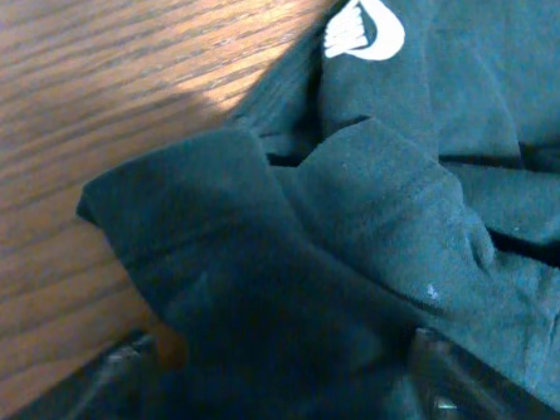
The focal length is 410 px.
From where this photo was taken, how far away is pixel (392, 22) (inches)?
=> 5.3 inches
Estimate how far from the lens pixel (487, 125) is. Answer in inches.
=> 5.8 inches
Depth ordering question: pixel (290, 162) in front of pixel (246, 243) relative to the camera?
=> no
Say how far pixel (29, 149) is from pixel (246, 243). Answer in inches.
=> 3.2 inches
